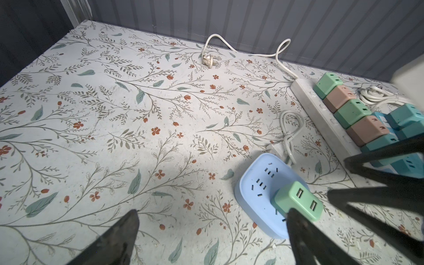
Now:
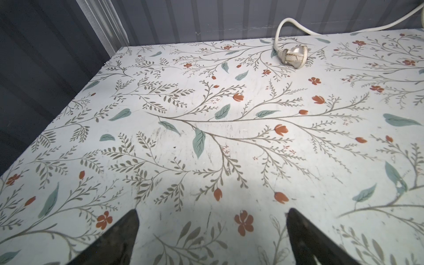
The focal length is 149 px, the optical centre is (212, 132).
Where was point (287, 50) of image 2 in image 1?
[204, 56]
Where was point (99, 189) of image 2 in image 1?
[73, 111]
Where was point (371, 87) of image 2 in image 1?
[240, 85]
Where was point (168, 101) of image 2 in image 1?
[123, 70]
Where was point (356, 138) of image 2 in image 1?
[220, 106]
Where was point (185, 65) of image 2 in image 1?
[139, 49]
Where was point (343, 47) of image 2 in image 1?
[240, 62]
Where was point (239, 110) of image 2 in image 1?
[168, 84]
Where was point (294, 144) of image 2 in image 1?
[191, 104]
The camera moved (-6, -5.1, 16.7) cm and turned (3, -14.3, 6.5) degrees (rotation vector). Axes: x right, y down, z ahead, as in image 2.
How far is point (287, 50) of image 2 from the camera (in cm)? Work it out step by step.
Same point in image 1: (204, 56)
Lens distortion: small, but non-square pixels can throw off triangulation
Depth: about 23.3 cm
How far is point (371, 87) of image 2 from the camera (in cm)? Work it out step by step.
Same point in image 1: (240, 85)
Lens distortion: small
Without the rotation = (240, 85) rotated by (-3, 14.3, -6.5) degrees = (275, 85)
Parallax in x = 275 - 371 = -96 px
Pixels from centre = 275 - 212 = 63 px
Depth = (focal length * move right - pixels from centre * move ahead) / parallax = (149 * (-6) - 63 * 16.7) / (-96) = (-894 - 1052.1) / (-96) = -1946.1 / (-96) = 20.3 cm
